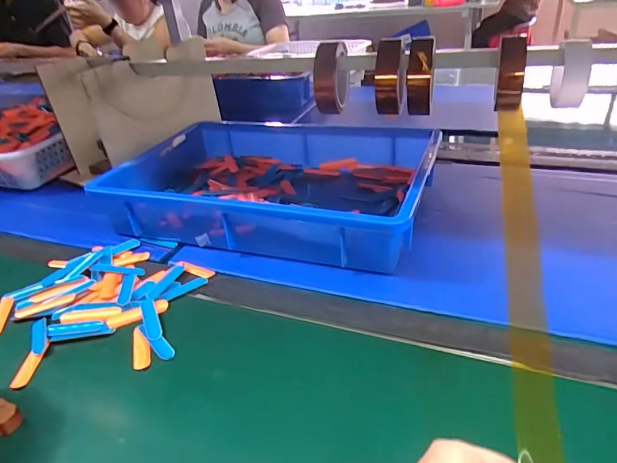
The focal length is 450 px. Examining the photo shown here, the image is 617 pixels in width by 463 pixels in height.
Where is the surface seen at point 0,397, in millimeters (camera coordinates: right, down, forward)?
(-267, 143, 389)

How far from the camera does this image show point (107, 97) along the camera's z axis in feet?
2.346

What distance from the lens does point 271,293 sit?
50.4 centimetres

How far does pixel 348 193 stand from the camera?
0.682m

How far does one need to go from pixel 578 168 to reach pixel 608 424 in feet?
1.623

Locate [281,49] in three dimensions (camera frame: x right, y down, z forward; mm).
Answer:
(-94, -629, 1556)

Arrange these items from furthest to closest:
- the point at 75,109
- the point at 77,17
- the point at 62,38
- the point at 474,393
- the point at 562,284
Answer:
the point at 62,38 → the point at 77,17 → the point at 75,109 → the point at 562,284 → the point at 474,393

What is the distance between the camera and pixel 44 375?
1.401ft

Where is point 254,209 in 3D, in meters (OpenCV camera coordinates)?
(-0.064, -0.025, 0.528)

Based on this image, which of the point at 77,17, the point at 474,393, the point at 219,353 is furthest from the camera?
the point at 77,17

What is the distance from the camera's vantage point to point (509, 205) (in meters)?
0.406

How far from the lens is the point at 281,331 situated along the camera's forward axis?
16.91 inches

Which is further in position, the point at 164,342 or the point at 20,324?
the point at 20,324

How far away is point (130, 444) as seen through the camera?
356 millimetres

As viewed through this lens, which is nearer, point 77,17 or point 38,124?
point 38,124

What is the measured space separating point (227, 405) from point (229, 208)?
0.802 ft

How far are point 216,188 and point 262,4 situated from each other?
1.345 metres

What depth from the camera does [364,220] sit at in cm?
47.4

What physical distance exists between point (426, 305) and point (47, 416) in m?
0.368

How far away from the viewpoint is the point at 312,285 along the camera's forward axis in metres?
0.517

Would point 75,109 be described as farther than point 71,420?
Yes

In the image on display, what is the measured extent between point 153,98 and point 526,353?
69.3cm

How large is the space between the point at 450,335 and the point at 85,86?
627 mm
